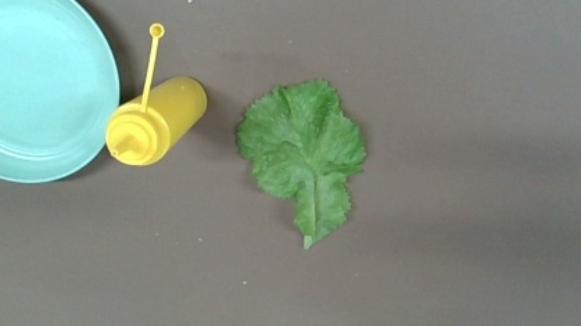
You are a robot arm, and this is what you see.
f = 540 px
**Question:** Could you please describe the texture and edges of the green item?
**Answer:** It has a slightly wrinkled surface with visible veins and jagged edges.

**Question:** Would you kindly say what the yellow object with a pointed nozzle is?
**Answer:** A squeeze bottle

**Question:** How wide is the green lettuce leaf at pixel (305, 153), for grasping purposes? Tell me briefly.
**Answer:** 0.112 m or so.

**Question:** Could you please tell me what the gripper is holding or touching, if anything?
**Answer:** No gripper is visible in the photo, and nothing appears to be held or touched.

